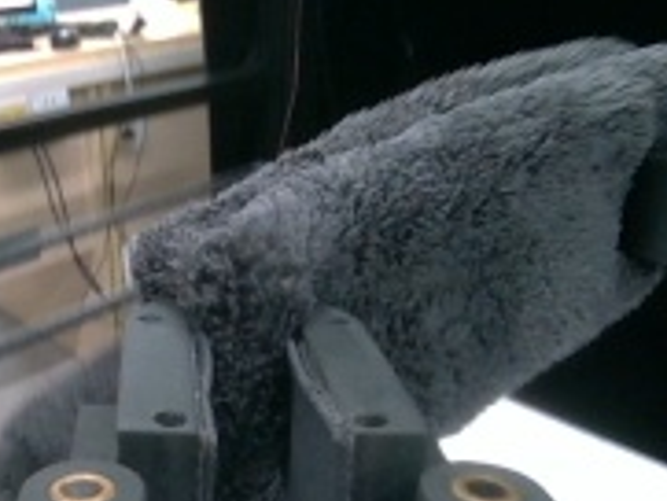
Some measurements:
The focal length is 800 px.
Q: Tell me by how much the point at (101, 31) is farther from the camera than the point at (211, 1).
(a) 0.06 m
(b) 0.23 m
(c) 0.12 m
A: (b) 0.23 m
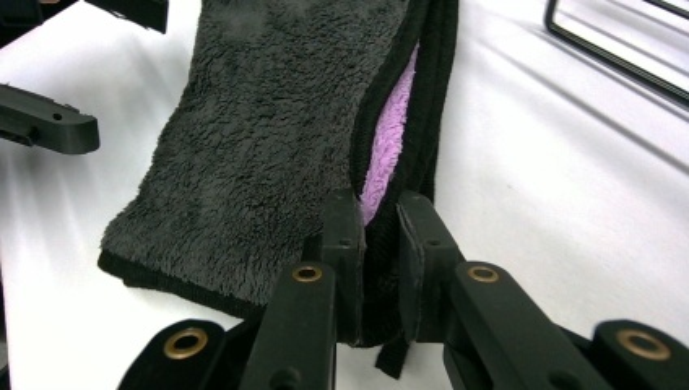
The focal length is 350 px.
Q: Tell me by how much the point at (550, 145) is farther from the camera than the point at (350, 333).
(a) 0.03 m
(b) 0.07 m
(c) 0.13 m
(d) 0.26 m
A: (b) 0.07 m
